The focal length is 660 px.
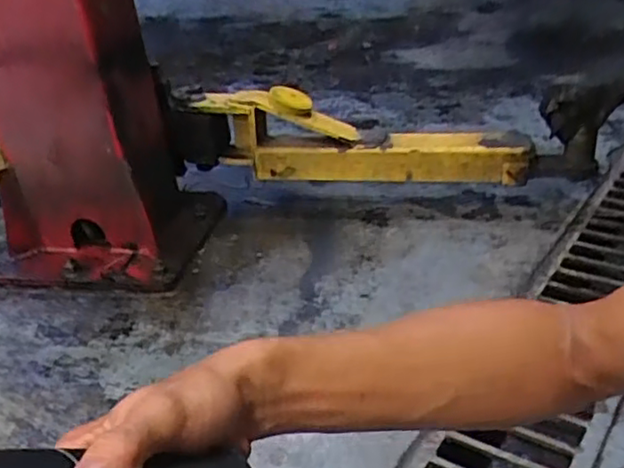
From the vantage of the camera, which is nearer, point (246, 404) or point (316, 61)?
point (246, 404)

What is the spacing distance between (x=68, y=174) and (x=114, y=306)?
284 millimetres

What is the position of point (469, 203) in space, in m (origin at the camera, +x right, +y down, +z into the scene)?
(0.365, -0.070, 1.522)

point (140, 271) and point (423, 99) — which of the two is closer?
point (140, 271)

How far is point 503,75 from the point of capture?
2.45 m

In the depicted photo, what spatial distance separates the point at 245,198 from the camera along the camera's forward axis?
157.1 centimetres

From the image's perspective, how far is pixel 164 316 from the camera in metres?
1.20

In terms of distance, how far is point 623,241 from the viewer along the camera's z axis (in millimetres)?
1309

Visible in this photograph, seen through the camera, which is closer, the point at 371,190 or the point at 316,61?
the point at 371,190

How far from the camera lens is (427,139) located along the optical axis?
1428 mm

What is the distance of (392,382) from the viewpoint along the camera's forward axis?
0.40 metres

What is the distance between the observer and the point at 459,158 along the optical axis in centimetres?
140.2

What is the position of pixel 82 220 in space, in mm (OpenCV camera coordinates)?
(-477, -28, 1370)

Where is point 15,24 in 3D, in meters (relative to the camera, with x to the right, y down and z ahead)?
(-0.477, -0.337, 1.064)

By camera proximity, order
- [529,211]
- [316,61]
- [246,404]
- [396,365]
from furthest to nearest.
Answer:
[316,61] > [529,211] > [396,365] > [246,404]

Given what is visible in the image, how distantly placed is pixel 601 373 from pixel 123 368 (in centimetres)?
84.2

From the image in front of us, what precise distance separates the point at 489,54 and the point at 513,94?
1.544ft

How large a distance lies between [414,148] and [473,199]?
9.03 inches

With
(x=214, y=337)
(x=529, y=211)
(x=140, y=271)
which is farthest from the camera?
(x=529, y=211)

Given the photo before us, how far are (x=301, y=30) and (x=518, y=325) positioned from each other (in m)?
2.53

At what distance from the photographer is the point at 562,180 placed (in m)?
1.51

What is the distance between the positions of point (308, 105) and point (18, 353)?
0.79 m

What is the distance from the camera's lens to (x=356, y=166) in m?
1.44
